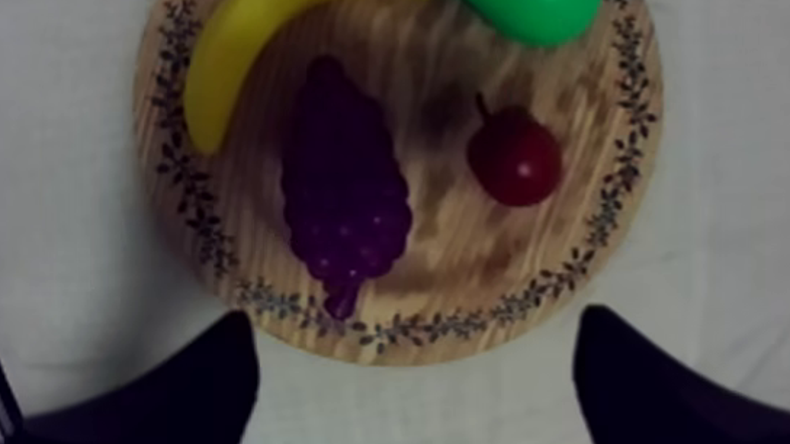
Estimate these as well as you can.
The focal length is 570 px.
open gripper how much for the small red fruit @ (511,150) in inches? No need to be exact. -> Roughly 2in.
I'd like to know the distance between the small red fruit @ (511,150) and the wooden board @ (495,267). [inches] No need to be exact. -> Roughly 3in.
